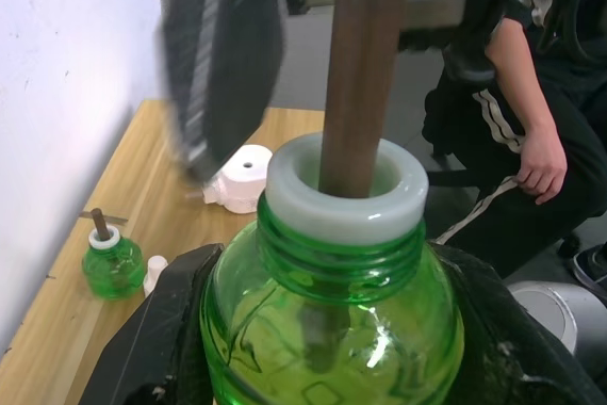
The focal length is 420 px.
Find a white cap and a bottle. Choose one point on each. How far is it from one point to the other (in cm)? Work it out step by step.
White cap: pixel (351, 222), depth ≈ 5.6 cm
Bottle: pixel (330, 321), depth ≈ 6.3 cm
Difference in the image plane ≈ 1.5 cm
Depth difference = 6.3 − 5.6 = 0.7 cm
Straight-line distance = √(difference in the image plane² + depth difference²) = √(1.5² + 0.7²) = 1.7 cm
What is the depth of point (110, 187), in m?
0.425
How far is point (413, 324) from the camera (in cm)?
6.5
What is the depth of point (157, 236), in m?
0.371
